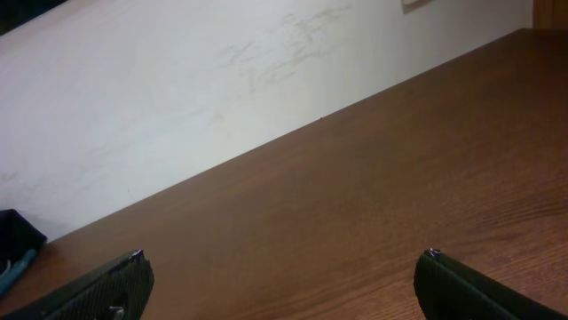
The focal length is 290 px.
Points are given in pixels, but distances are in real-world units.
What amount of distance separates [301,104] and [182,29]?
0.880 feet

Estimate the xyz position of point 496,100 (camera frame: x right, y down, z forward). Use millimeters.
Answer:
(317, -87, 420)

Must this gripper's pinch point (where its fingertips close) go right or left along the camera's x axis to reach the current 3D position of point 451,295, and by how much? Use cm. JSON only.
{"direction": "right", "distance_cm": 4.6}

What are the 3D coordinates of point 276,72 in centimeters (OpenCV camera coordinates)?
(-1.0, -17.3, 57.7)

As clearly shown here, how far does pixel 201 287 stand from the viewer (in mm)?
352

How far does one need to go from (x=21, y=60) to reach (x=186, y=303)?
52.8 centimetres

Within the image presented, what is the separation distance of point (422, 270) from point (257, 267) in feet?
0.911

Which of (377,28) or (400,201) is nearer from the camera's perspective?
(400,201)

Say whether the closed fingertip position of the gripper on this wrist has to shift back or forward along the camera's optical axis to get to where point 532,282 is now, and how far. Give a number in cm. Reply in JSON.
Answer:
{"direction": "forward", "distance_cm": 12.0}

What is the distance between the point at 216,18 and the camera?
0.522 metres

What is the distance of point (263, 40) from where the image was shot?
548 mm

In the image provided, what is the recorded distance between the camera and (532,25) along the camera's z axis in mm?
575

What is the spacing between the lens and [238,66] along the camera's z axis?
562mm

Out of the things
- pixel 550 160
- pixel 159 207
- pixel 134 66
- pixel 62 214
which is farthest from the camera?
pixel 62 214

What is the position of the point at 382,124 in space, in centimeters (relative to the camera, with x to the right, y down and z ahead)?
(17.6, -6.1, 50.2)

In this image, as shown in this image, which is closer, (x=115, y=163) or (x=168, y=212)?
(x=168, y=212)

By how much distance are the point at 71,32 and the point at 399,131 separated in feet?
1.937

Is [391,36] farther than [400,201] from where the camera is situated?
Yes

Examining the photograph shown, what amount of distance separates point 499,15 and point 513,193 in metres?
0.488

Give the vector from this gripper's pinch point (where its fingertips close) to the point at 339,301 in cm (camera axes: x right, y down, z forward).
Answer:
(5.4, 9.7, 17.0)

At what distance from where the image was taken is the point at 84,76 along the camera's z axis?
0.537 metres

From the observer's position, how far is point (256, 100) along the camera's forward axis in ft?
1.954

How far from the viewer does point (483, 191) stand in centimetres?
29.9

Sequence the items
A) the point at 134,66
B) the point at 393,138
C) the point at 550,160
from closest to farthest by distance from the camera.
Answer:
the point at 550,160
the point at 393,138
the point at 134,66

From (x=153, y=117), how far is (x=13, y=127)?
0.883 feet

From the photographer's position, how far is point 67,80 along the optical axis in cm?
53.7

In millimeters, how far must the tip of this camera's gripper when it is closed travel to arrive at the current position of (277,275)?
244
